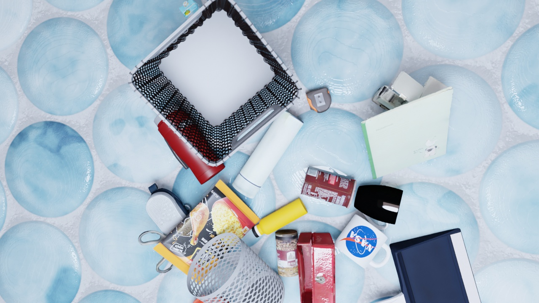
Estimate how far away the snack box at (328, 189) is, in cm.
93.4
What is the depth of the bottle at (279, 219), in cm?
96.6
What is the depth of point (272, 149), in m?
0.920
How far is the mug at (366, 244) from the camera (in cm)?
90.7
